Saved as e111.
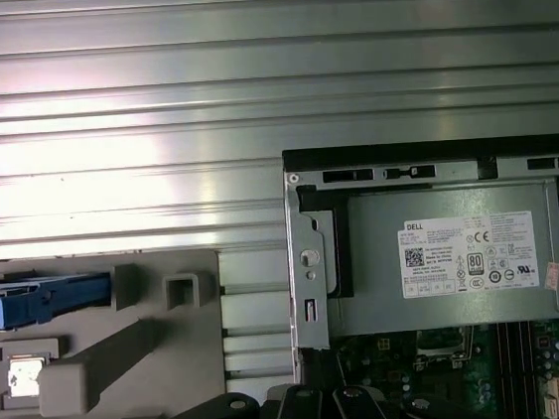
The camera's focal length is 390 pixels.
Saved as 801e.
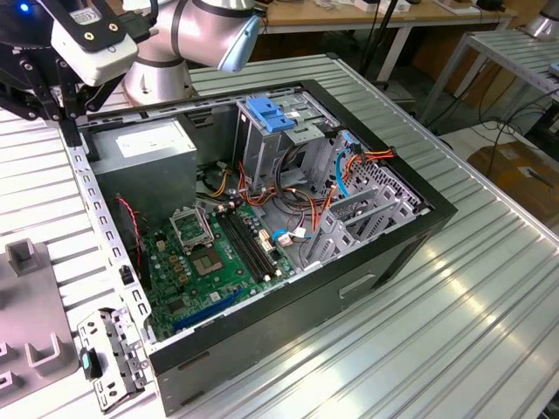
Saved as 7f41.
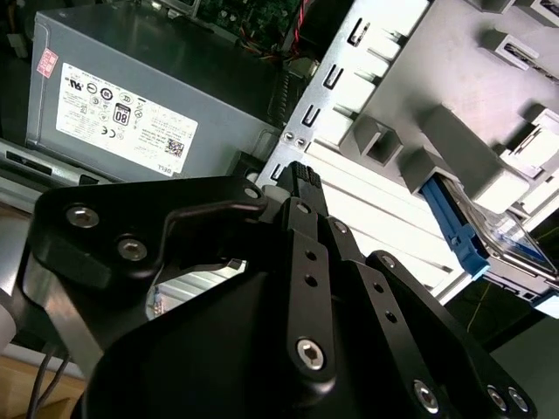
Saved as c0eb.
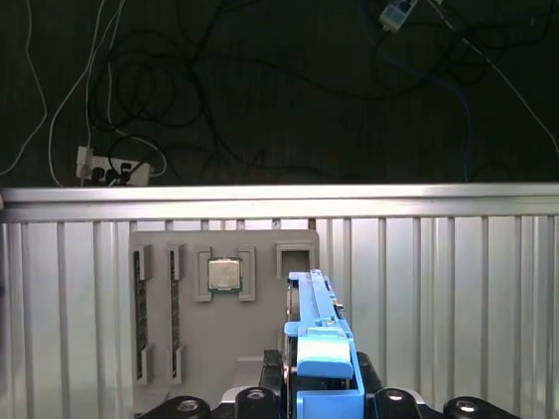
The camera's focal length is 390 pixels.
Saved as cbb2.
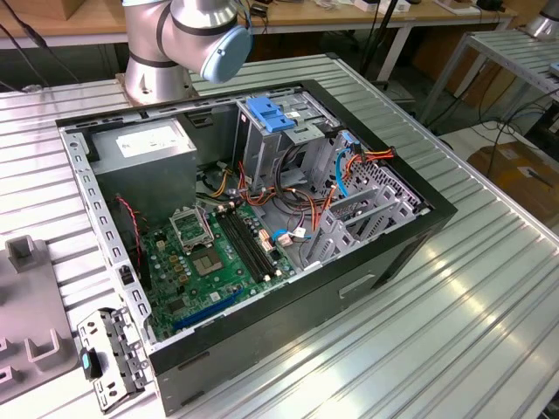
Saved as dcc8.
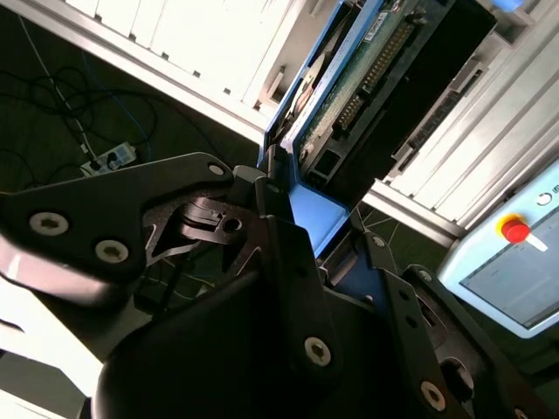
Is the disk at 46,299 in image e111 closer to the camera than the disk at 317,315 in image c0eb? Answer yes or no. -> No.
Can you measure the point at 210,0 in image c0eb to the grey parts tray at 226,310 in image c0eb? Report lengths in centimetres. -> 114.8 cm.
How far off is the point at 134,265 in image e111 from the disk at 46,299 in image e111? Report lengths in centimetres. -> 12.2 cm.
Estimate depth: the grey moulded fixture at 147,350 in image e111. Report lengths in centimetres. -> 35.0 cm.
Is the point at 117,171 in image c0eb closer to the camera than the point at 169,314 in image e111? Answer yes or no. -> No.
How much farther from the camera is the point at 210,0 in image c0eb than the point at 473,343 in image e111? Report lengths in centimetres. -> 91.4 cm.
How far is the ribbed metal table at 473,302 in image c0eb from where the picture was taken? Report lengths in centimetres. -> 44.1 cm.
